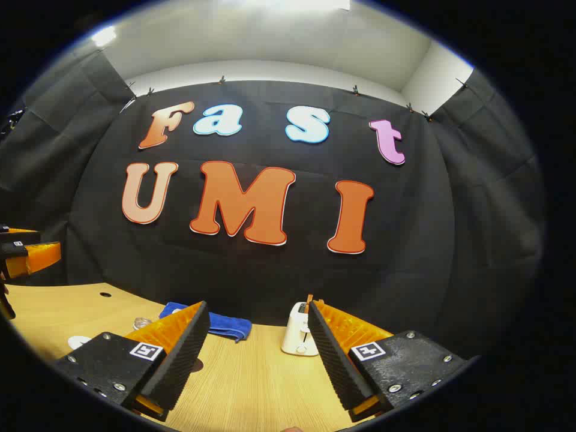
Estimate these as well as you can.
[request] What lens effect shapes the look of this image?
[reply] Wide-angle fisheye distortion with dark corners
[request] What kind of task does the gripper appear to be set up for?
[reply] Tabletop object manipulation
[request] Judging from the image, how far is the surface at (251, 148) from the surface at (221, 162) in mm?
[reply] 128 mm
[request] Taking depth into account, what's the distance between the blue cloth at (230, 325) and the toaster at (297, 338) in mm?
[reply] 237 mm
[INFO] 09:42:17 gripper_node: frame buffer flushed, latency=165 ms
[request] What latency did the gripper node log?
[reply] 165 ms
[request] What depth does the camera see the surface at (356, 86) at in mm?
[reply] 791 mm
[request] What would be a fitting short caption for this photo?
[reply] Gripper facing a "Fast UMI" wall sign
